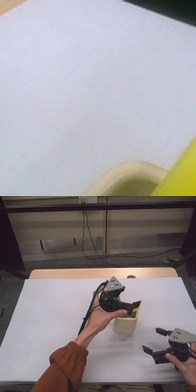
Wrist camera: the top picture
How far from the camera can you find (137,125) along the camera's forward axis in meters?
0.311

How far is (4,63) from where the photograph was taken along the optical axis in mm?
356

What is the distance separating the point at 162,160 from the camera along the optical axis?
28.7cm

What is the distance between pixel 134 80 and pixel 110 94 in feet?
0.101

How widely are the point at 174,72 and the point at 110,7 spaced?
128mm

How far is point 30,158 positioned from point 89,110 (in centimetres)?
6.7

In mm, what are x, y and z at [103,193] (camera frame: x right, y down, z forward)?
(2, 35, 145)

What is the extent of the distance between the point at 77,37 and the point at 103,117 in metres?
0.115

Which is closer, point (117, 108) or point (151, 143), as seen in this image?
point (151, 143)

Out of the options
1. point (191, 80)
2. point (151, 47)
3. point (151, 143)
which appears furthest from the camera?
point (151, 47)

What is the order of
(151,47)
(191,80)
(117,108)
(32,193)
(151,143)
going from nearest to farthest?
(32,193) → (151,143) → (117,108) → (191,80) → (151,47)

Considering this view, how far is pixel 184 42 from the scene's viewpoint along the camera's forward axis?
1.314 ft

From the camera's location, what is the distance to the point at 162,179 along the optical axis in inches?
5.81

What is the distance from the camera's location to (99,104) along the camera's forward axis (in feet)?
1.069

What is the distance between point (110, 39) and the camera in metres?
0.394

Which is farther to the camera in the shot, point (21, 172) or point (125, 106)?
point (125, 106)

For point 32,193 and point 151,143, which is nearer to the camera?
point 32,193

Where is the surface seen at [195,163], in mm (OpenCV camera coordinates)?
(33, 22, 129)

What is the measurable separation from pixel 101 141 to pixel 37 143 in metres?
0.049

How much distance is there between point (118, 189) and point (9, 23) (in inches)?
11.76

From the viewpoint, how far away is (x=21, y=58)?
36.3 cm

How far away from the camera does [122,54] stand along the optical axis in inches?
14.87

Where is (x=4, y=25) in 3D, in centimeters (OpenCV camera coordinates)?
(-10.1, -7.9, 40.1)
